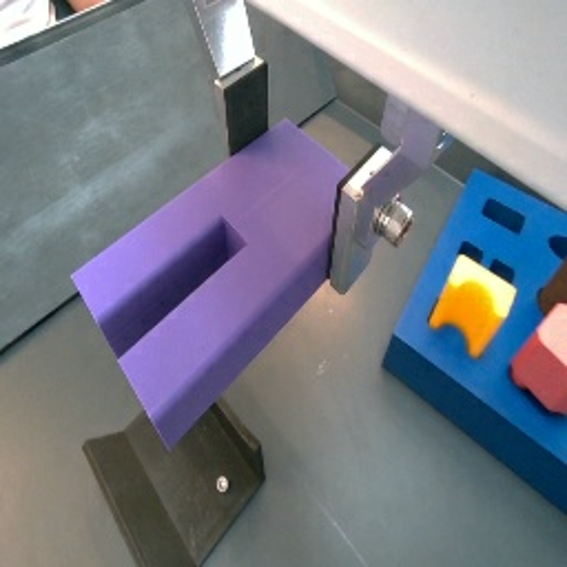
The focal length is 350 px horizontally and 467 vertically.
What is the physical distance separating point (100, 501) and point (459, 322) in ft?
1.156

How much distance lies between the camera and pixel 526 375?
0.286 m

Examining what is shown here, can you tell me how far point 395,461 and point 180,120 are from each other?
0.406m

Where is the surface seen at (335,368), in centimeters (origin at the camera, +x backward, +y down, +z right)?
(-36.5, 6.8, 6.2)

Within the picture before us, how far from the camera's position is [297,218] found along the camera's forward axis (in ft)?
0.442

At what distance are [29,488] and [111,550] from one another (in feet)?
0.309

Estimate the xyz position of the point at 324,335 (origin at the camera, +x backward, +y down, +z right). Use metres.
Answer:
(-0.384, 0.044, 0.052)

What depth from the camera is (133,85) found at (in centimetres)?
44.2

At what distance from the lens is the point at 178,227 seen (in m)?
0.132

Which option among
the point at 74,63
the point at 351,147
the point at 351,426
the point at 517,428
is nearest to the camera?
the point at 517,428

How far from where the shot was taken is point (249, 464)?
304mm

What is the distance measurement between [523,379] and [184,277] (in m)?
0.296

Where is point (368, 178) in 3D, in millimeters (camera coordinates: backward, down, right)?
(-111, -25, 29)

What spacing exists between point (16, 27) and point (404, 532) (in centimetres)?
94.3

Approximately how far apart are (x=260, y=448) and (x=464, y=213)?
0.309 meters

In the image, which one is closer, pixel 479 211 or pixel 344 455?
pixel 344 455

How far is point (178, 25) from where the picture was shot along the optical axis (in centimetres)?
47.2

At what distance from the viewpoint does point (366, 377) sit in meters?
0.360

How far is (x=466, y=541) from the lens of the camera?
28.9cm

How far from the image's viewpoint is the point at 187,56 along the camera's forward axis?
1.562 ft

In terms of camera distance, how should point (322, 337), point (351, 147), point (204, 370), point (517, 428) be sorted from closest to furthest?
point (204, 370), point (517, 428), point (322, 337), point (351, 147)

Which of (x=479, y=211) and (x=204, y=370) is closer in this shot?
(x=204, y=370)

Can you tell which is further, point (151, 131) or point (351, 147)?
point (351, 147)
